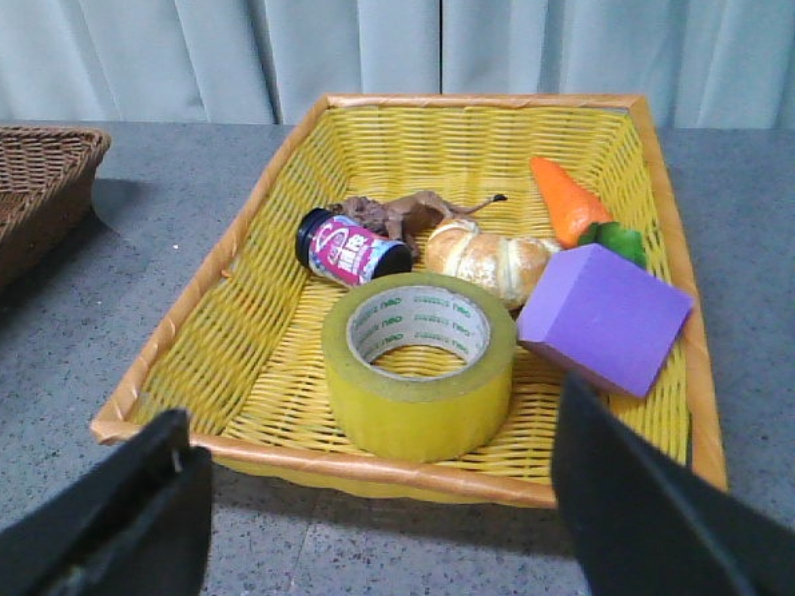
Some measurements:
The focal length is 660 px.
(1) Across the image, toward the tape, which way does the purple block located at [597, 316] need to go? Left or right?
Solution: Left
(2) Please state how far the purple block located at [597, 316] has to travel left/right, up/down and forward/back, in directions relative to the camera, to get to the yellow basket located at [231, 356].
Solution: 203 mm to the left, then 30 mm down, then 70 mm forward
(3) Moving the purple block located at [597, 316] toward the tape: up or down, as seen in the picture?
Solution: Down
